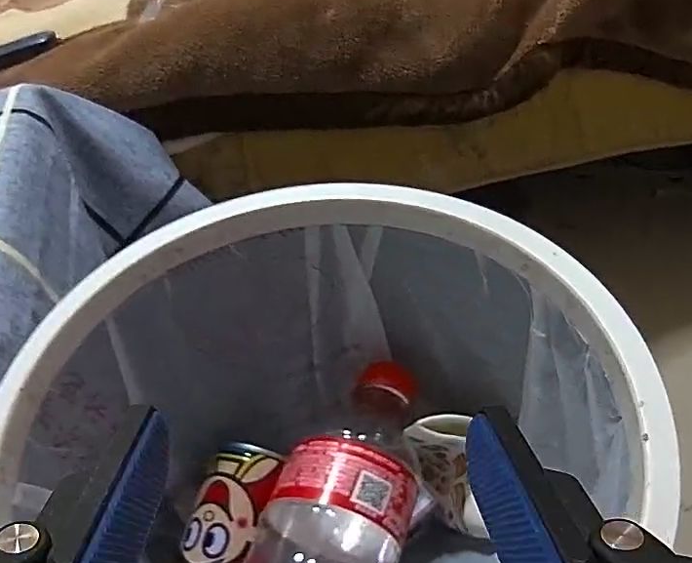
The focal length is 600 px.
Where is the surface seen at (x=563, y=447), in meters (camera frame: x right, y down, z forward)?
(0.085, 0.064, 0.218)

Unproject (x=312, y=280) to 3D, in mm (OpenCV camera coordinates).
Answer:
(-15, 0, 273)

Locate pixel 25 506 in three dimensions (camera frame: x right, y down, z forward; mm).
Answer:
(-114, 82, 183)

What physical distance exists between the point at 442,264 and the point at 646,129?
54.9cm

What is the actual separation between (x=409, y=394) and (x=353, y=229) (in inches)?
3.22

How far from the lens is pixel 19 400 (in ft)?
0.648

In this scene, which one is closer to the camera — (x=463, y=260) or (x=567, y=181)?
(x=463, y=260)

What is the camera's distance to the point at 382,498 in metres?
0.221

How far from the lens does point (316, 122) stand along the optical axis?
573mm

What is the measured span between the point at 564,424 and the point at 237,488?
145mm

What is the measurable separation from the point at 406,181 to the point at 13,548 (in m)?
0.590

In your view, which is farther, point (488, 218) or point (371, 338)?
point (371, 338)

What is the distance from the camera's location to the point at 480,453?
0.353ft

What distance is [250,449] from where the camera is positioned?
0.272 metres

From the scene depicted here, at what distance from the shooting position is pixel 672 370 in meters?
0.714

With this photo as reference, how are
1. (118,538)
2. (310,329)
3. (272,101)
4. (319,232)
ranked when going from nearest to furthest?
(118,538) < (319,232) < (310,329) < (272,101)

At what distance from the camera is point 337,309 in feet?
0.929

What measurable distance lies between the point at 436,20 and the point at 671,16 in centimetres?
28.6

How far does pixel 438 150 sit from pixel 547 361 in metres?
0.424

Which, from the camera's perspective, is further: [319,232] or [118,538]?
[319,232]

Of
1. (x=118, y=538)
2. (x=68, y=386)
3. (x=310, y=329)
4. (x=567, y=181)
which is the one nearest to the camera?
(x=118, y=538)

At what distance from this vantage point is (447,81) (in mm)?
566

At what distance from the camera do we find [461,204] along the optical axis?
23.8 centimetres
